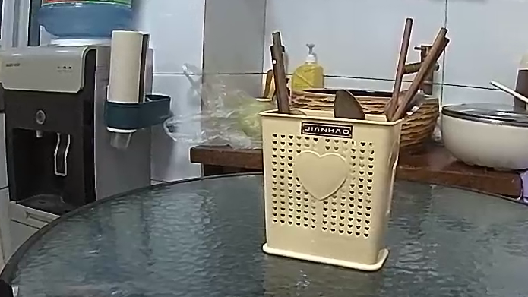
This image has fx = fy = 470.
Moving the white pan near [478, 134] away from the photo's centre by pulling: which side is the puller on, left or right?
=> right
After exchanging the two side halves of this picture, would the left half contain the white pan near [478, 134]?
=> yes
